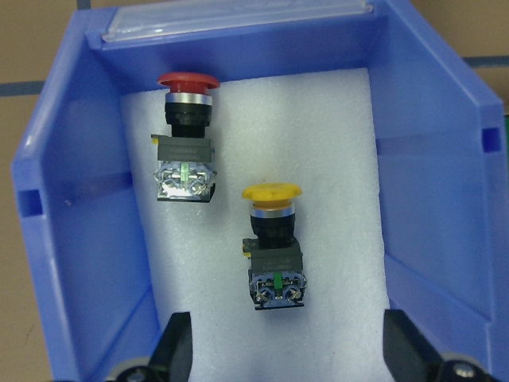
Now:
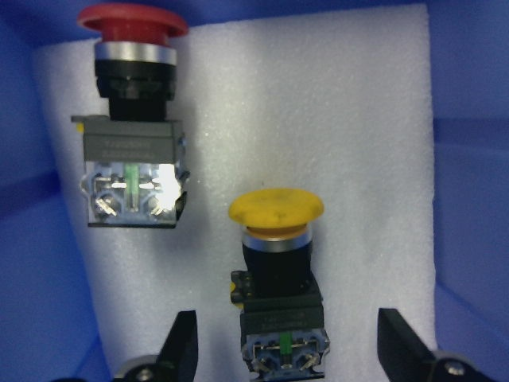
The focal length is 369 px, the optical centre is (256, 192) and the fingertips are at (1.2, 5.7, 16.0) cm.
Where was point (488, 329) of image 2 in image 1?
[420, 280]
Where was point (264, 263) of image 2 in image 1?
[263, 226]
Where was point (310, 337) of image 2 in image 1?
[294, 276]
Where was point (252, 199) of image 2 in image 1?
[256, 187]
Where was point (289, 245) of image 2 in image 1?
[279, 214]
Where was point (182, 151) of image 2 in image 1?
[214, 157]
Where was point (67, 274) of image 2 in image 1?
[135, 238]
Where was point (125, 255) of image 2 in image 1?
[172, 227]
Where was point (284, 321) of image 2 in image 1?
[276, 264]
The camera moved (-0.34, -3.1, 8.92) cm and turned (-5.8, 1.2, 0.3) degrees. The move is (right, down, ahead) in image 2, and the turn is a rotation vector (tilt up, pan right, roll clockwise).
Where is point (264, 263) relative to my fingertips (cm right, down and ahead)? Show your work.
Match in image 1: (263, 226)
Lens distortion: small
With the camera's turn undone = (263, 226) rotated by (5.8, -1.2, -0.3) degrees = (255, 189)
Disparity in y = 189 − 263 = -74 px
Pixels from centre = 189 − 192 = -3 px
Depth = (focal length × move down − pixels from centre × move ahead) / disparity = (369 × (-3.1) − (-3) × 8.92) / (-74) = (-1143.9 − (-26.76)) / (-74) = -1117.14 / (-74) = 15.1 cm
Right of the camera = (x − centre x) × depth / focal length = (264 − 256) × 15.1 / 369 = 0.3 cm
Down from the camera = (y − centre y) × depth / focal length = (263 − 192) × 15.1 / 369 = 2.9 cm
From the fingertips = (right, down, depth) − fingertips = (0.3, 2.9, 15.1) − (1.2, 5.7, 16.0) = (-0.9, -2.8, -0.9) cm
Between the fingers? no
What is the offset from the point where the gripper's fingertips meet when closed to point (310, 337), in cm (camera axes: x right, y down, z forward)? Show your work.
Match in image 1: (294, 276)
Lens distortion: small
With the camera's turn undone = (294, 276) rotated by (5.8, -1.2, -0.3) degrees = (286, 237)
Disparity in y = 237 − 337 = -100 px
Pixels from centre = 237 − 192 = 45 px
Depth = (focal length × move down − pixels from centre × move ahead) / disparity = (369 × (-3.1) − 45 × 8.92) / (-100) = (-1143.9 − 401.4) / (-100) = -1545.3 / (-100) = 15.5 cm
Right of the camera = (x − centre x) × depth / focal length = (310 − 256) × 15.5 / 369 = 2.3 cm
Down from the camera = (y − centre y) × depth / focal length = (337 − 192) × 15.5 / 369 = 6.1 cm
From the fingertips = (right, down, depth) − fingertips = (2.3, 6.1, 15.5) − (1.2, 5.7, 16.0) = (1.1, 0.4, -0.5) cm
Between the fingers? yes
